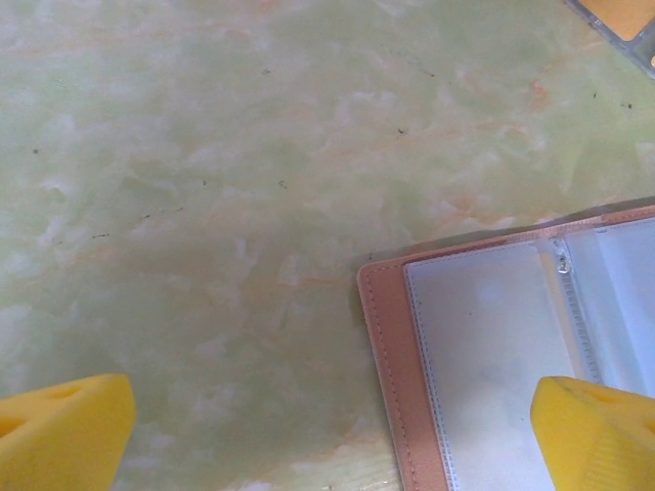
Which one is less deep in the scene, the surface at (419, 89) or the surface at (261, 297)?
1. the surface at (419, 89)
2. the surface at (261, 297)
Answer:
2.
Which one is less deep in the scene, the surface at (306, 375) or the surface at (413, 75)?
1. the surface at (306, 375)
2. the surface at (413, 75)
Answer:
1.
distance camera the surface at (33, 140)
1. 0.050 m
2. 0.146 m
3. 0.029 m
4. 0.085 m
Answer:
2.
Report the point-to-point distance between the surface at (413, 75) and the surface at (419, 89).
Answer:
0.007 m
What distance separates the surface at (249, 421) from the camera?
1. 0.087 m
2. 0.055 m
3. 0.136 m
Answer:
3.
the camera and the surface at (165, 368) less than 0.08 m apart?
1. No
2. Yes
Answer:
1.
